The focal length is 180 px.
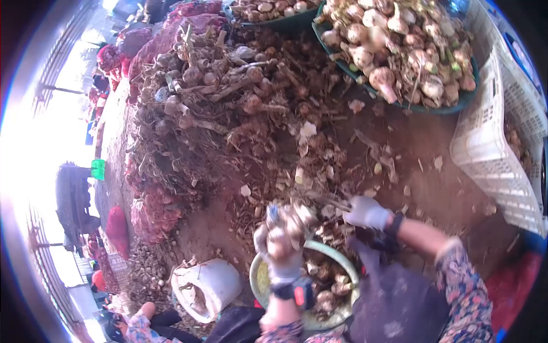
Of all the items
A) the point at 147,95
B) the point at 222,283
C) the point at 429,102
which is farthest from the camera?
the point at 222,283

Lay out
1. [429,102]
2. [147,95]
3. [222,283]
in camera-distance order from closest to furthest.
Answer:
[429,102], [147,95], [222,283]

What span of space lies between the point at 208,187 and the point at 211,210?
109mm

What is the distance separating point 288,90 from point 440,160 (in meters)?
0.550

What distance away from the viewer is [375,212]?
0.363m

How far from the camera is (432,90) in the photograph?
241mm

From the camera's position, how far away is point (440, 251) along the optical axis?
0.224 metres

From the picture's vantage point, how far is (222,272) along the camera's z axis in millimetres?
604

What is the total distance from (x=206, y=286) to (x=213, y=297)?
5.0 centimetres

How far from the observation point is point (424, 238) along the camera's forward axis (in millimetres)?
259

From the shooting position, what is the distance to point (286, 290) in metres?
0.296

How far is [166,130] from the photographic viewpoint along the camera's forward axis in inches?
16.16

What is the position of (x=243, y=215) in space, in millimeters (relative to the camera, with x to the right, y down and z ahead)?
(-161, 147, 634)

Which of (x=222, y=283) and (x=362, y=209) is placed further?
(x=222, y=283)

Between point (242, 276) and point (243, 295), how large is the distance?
12.2 cm

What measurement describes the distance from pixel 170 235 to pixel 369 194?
1.028m

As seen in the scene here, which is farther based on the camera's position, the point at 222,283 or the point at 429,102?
the point at 222,283

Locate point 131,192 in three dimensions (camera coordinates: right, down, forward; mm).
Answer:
(-1565, 167, 1259)

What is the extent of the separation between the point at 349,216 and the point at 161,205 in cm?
73.8

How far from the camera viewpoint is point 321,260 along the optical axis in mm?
496

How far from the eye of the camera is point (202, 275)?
1.723ft

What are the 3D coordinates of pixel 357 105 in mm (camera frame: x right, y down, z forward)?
(221, -220, 488)
